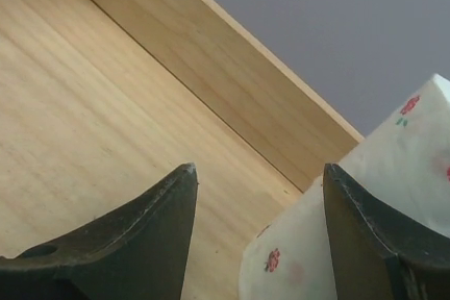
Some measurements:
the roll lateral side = right
